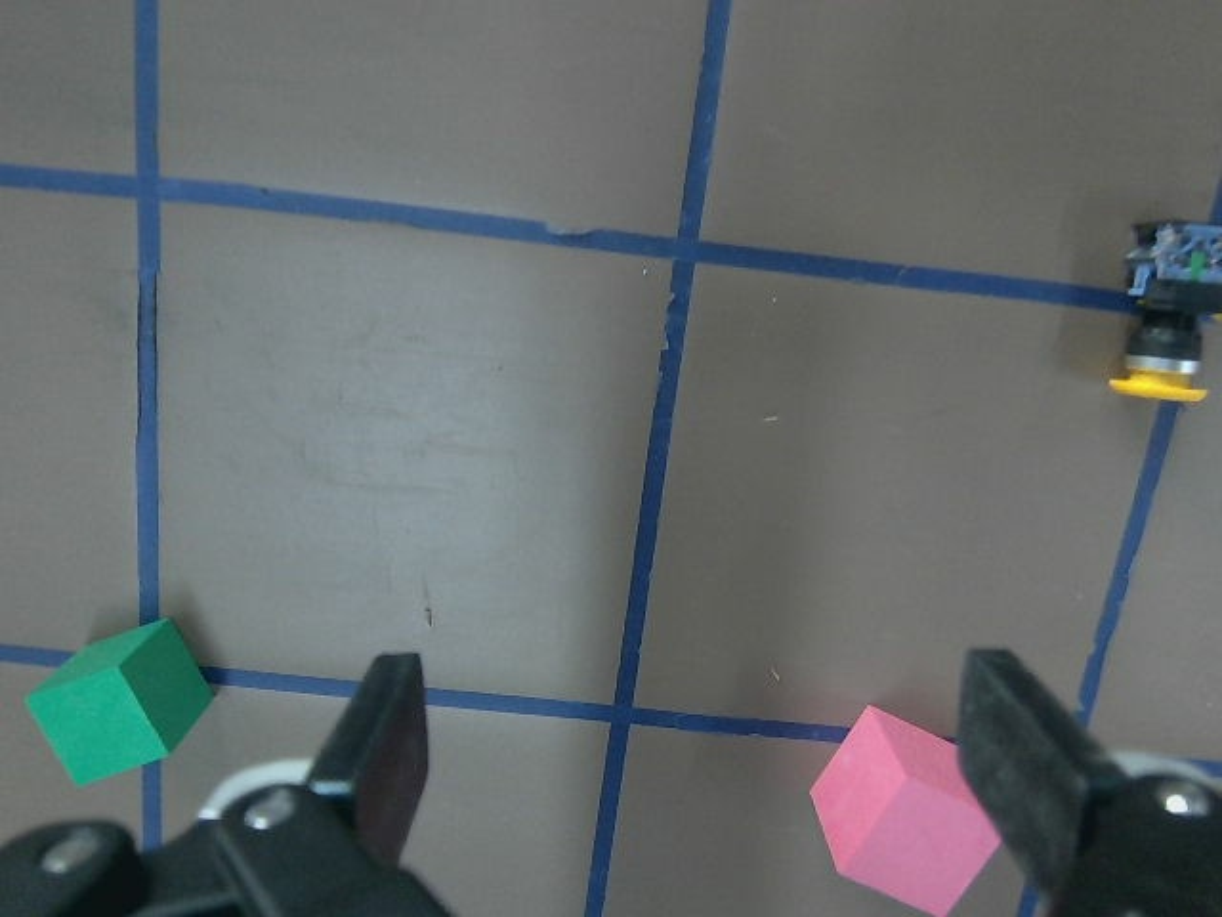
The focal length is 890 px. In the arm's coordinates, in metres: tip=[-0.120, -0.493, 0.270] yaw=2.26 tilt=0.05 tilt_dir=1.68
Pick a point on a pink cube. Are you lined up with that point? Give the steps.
Pink cube: at (909, 831)
Where the gripper would land: (640, 406)
Error right in the image ~ 0.118 m
Error up in the image ~ -0.188 m
Image right, in the arm's axes = (cos(yaw), sin(yaw)) = (cos(2.26), sin(2.26)) = (-0.636, 0.772)
Image up, in the arm's axes = (-sin(yaw), cos(yaw)) = (-0.772, -0.636)
Move = error right * image right + error up * image up = 0.118 * (-0.636, 0.772) + (-0.188) * (-0.772, -0.636) = (0.070, 0.211) m
Goal = tip + move = (-0.120, -0.493) + (0.070, 0.211) = (-0.050, -0.282) m
Length of the move = sqrt(0.070**2 + 0.211**2) = 0.222 m
Lined up (within 0.02 m)? 0.222 >= 0.02, so no
